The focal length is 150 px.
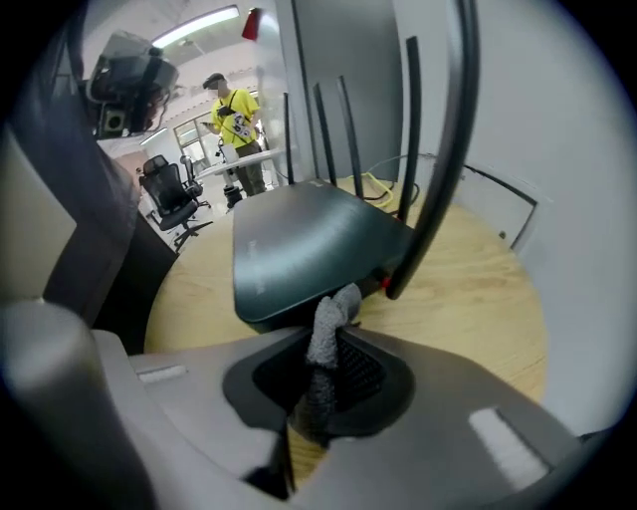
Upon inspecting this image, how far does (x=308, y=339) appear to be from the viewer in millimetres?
88

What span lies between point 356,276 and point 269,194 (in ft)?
0.722

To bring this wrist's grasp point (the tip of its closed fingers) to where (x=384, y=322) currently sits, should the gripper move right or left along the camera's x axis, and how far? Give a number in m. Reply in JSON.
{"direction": "right", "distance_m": 0.062}

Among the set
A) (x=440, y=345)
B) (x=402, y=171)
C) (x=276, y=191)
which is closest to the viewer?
(x=440, y=345)

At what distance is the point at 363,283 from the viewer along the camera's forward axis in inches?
4.21

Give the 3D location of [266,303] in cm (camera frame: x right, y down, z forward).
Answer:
(-3.6, 3.3, 9.3)

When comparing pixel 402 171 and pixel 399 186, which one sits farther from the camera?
pixel 402 171

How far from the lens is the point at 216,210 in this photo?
2.268m

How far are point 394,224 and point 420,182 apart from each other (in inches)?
14.09

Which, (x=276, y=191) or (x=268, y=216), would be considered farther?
(x=276, y=191)

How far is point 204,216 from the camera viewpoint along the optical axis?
219.9 centimetres

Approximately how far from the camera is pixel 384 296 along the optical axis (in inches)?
5.24

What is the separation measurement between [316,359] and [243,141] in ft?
5.495

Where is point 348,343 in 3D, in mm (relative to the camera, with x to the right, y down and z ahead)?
(17, 53, 80)

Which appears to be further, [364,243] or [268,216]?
[268,216]

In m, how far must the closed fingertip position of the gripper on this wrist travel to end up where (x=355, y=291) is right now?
0.041

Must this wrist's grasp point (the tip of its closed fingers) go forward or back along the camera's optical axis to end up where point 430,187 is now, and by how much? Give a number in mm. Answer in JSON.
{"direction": "back", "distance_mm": 49}

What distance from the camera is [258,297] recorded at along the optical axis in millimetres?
96

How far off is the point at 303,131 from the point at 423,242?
465mm

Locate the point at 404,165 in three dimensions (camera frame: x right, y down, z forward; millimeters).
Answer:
(270, -281, 405)

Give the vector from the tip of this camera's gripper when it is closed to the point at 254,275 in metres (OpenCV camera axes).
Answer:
(-0.045, -0.036, 0.005)

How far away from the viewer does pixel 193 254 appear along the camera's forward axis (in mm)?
221

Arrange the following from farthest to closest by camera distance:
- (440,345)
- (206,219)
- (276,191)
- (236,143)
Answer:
(206,219)
(236,143)
(276,191)
(440,345)

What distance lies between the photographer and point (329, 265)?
111mm

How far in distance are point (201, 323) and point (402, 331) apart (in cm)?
19.7

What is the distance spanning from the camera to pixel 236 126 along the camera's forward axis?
1000mm

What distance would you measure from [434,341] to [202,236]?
1.281ft
